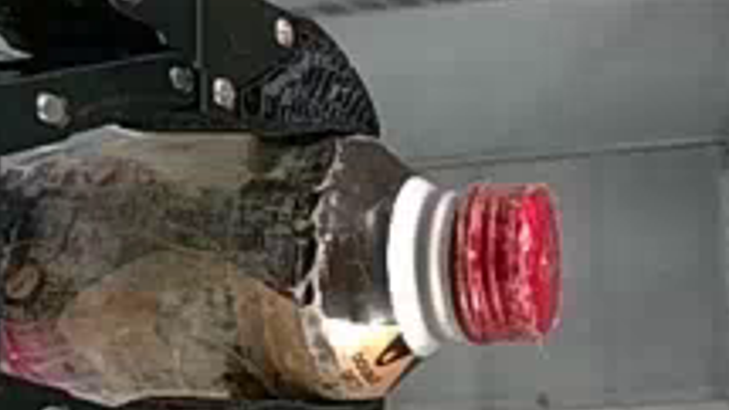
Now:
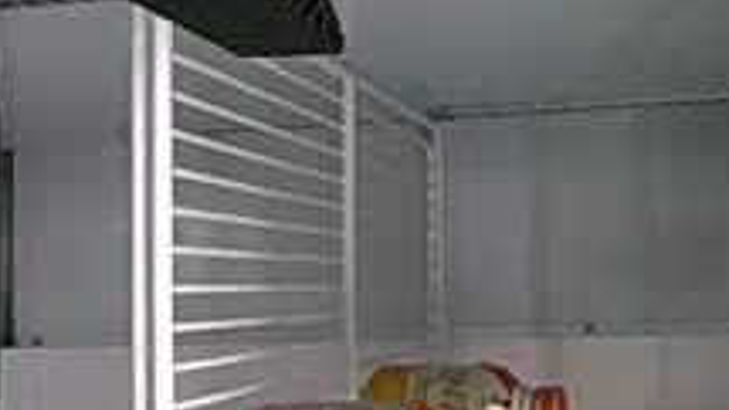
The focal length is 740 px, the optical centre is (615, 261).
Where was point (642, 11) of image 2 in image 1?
[578, 56]
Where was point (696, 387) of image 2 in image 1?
out of view
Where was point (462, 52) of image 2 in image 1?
[377, 106]
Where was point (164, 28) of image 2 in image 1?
out of view
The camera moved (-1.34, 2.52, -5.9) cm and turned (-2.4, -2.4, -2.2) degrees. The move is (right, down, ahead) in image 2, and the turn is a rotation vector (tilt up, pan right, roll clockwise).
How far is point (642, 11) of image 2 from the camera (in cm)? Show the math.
Match in image 1: (578, 56)
Lens distortion: small
Without the rotation = (578, 56) rotated by (2.4, 2.4, 2.2) degrees = (617, 22)
Disparity in x = 617 - 642 = -25 px
Pixels from centre = 617 - 615 = 2 px
Depth = (focal length * move right - pixels from centre * move ahead) / disparity = (740 * (-1.34) - 2 * (-5.9)) / (-25) = (-991.6 - (-11.8)) / (-25) = -979.8 / (-25) = 39.2 cm
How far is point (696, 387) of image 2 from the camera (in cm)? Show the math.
Match in image 1: out of view, so can't triangulate
Depth ~ 60.4 cm
